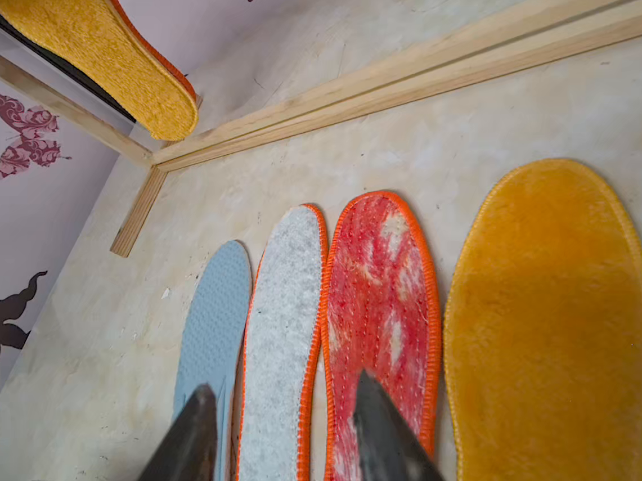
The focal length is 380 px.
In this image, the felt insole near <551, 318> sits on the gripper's right.
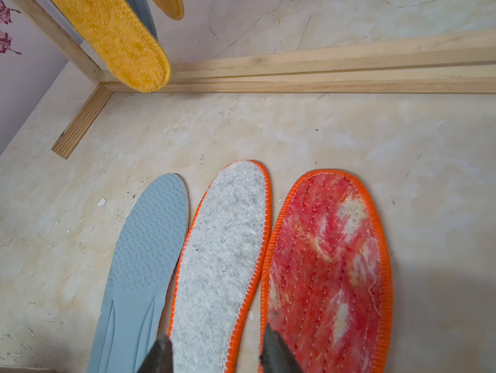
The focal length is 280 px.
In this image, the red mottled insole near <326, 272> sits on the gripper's right.
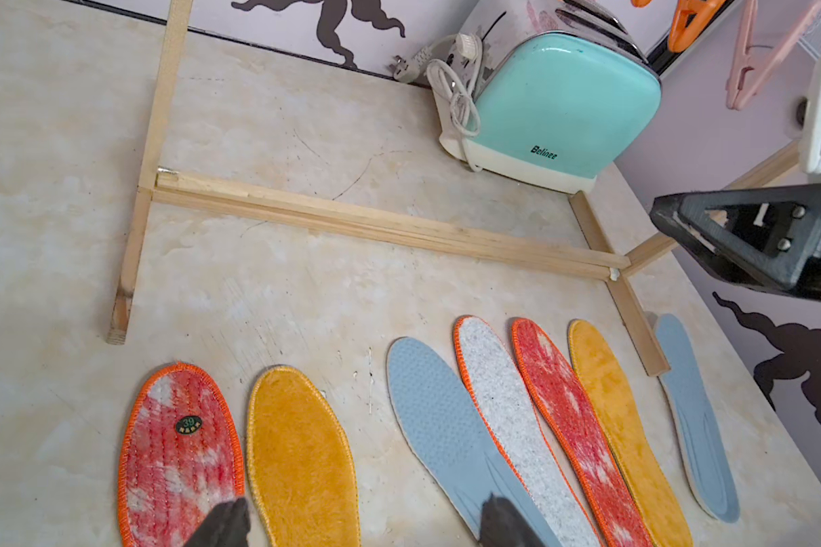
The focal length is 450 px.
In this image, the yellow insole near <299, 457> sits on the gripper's left.
